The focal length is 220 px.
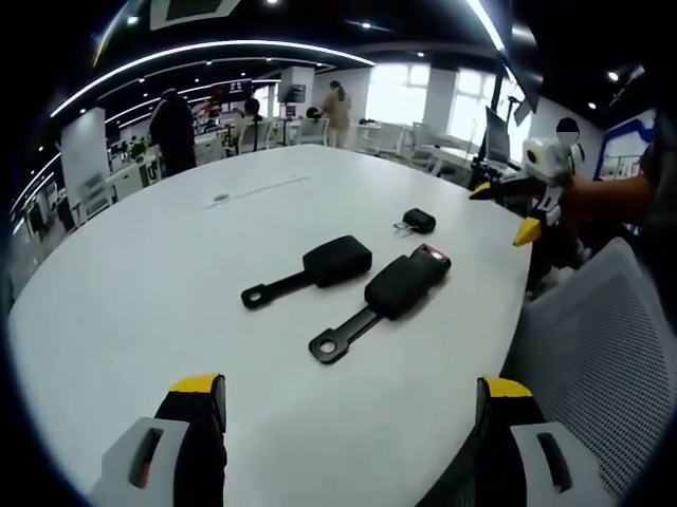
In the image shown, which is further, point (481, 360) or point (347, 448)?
point (481, 360)

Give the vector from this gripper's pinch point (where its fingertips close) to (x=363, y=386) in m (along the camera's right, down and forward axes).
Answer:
(0.008, 0.040, 0.059)

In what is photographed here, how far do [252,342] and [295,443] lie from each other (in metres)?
0.103

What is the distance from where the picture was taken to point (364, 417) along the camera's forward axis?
0.152 metres

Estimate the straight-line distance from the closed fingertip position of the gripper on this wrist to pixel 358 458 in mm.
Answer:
84

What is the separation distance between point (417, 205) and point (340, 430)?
18.00 inches

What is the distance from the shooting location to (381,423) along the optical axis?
0.491 ft

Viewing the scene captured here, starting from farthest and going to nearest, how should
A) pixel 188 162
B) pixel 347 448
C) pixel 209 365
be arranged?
pixel 188 162, pixel 209 365, pixel 347 448

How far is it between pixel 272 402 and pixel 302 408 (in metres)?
0.025

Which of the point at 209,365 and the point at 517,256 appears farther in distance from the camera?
the point at 517,256

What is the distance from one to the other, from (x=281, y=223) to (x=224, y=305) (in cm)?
18.4

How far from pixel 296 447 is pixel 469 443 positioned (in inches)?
5.66

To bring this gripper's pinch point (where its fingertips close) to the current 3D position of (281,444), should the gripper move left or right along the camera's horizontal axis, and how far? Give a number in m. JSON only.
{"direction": "left", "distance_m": 0.055}

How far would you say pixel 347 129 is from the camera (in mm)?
3110

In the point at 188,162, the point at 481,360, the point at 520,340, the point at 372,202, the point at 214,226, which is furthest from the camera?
the point at 188,162

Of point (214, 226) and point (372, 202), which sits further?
point (372, 202)

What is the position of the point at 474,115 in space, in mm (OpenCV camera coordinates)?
(2141, -2662, 2739)

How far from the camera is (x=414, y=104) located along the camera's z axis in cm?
327.4

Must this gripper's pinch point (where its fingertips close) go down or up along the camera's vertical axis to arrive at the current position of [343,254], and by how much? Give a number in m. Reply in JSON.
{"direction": "up", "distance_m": 0.078}

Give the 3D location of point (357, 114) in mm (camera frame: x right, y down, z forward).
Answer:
(161, -3394, 4043)

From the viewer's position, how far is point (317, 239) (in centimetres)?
33.3

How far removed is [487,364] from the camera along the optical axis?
19.1 centimetres

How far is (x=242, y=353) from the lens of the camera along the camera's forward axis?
0.602ft

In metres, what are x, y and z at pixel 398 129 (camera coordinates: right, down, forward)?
(0.814, -2.365, 3.173)

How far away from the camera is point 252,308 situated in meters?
0.224

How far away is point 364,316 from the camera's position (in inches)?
8.91

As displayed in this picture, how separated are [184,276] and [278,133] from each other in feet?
10.639
